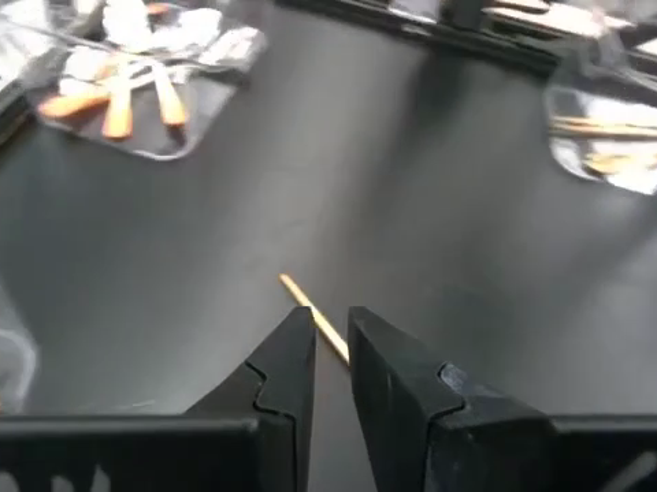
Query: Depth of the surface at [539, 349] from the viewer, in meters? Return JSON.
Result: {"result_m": 0.324}
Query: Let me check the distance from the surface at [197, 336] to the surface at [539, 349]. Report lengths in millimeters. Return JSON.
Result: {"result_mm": 238}
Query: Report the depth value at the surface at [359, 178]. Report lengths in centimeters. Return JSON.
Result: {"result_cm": 39.0}
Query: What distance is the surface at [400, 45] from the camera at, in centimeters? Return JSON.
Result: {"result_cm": 51.9}
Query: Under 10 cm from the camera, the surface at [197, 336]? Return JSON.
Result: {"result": false}
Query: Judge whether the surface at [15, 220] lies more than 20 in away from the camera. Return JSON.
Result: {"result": false}
